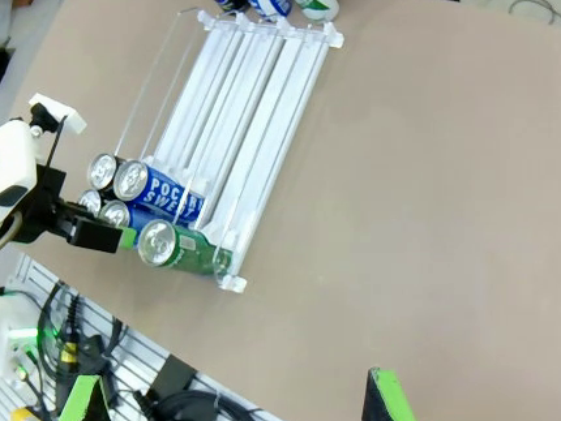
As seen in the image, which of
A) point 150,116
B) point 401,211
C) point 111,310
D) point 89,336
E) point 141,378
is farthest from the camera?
point 89,336

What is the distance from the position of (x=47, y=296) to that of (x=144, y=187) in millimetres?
586

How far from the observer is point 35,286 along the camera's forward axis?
0.979 m

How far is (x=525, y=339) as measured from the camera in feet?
1.522

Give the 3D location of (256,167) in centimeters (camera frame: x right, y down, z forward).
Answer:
(-3.2, -5.8, 63.8)

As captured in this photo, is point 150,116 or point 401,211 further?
point 150,116

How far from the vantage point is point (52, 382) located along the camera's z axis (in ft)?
2.901

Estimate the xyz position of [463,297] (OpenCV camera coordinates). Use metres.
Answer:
(0.208, 0.096, 0.503)

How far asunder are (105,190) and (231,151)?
18.3 centimetres

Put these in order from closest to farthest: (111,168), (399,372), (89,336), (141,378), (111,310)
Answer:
(399,372)
(111,168)
(111,310)
(141,378)
(89,336)

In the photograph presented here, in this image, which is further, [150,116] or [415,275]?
[150,116]

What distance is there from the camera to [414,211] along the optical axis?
1.796 feet

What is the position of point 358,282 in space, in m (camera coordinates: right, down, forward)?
(0.093, 0.084, 0.555)

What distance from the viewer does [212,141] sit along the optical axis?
67.9 cm

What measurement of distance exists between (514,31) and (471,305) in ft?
1.162

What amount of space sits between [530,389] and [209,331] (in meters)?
0.412

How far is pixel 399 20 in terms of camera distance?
60.9cm

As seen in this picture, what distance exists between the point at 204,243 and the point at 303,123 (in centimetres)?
21.2

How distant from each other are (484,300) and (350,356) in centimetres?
17.0

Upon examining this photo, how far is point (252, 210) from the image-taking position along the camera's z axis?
0.624 metres

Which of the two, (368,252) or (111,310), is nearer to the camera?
(368,252)

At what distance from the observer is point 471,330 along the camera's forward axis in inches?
19.32

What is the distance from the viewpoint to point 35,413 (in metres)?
0.884
